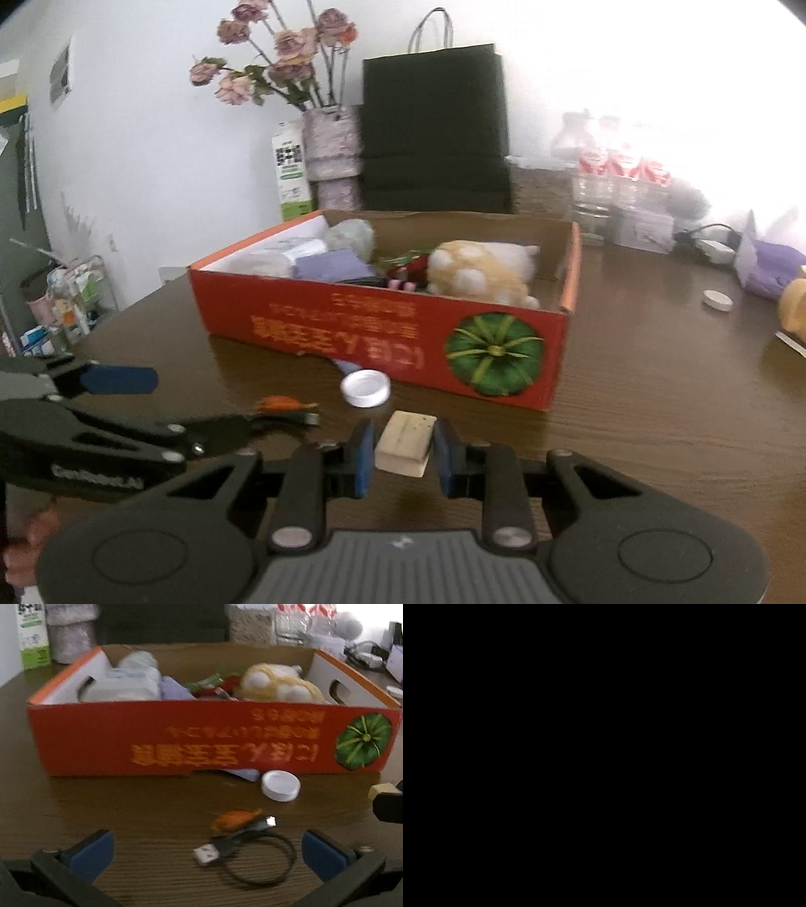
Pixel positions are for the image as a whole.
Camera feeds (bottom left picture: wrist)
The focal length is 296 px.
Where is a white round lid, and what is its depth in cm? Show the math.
Location: (280, 786)
Opposite edges: (260, 782), (300, 790)
Size in pixels = √((300 - 260)² + (790 - 782)²) = 41 px
Physical size ≈ 3.3 cm
Depth = focal length × physical size / size in pixels = 296 × 3.3 / 41 = 23.8 cm
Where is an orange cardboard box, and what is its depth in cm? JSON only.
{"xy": [211, 747], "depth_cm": 23.6}
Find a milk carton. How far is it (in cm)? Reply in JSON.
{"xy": [31, 620], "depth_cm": 53.7}
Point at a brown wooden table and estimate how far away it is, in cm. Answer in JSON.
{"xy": [12, 811], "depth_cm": 21.0}
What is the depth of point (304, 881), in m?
0.168
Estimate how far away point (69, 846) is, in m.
0.185
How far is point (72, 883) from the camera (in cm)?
7.3
